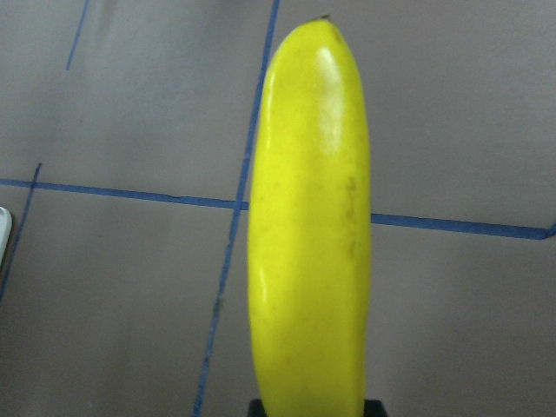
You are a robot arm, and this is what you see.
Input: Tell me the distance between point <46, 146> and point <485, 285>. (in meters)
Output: 0.740 meters
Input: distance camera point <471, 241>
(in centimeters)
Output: 34.4 centimeters
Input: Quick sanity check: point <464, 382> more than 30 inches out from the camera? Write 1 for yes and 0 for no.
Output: 0
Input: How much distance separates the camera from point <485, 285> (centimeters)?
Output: 33.0 centimeters
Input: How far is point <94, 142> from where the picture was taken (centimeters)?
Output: 66.1 centimeters
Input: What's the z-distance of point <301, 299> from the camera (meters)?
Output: 0.116 meters
